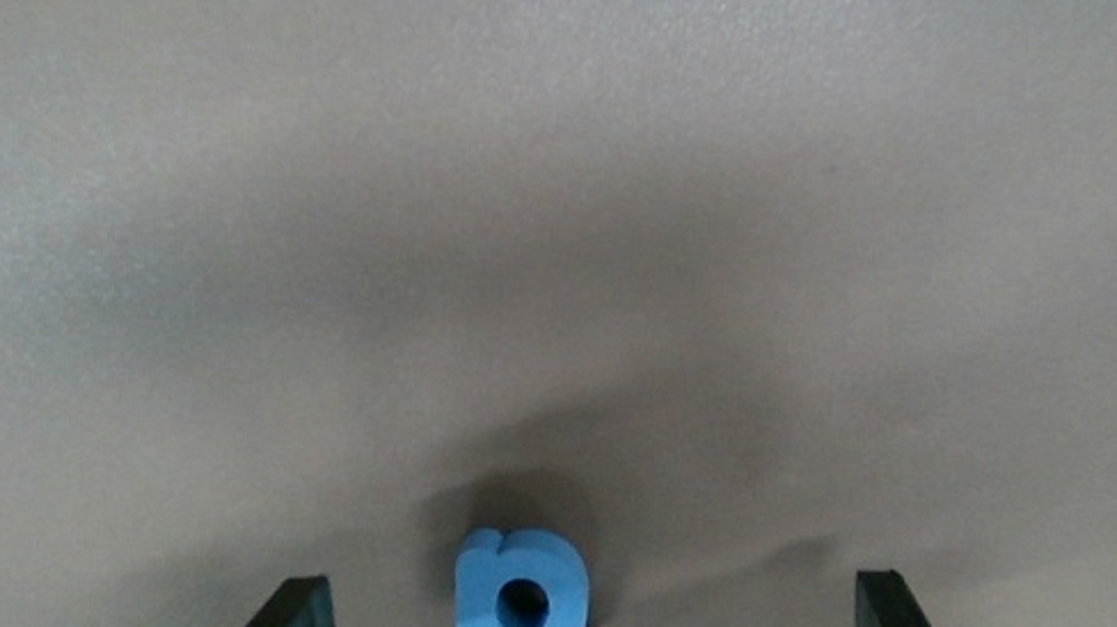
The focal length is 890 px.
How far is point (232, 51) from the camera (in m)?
0.146
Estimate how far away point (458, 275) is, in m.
0.154
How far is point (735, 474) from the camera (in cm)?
16.2
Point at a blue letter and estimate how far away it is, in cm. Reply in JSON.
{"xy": [520, 580], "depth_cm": 16.5}
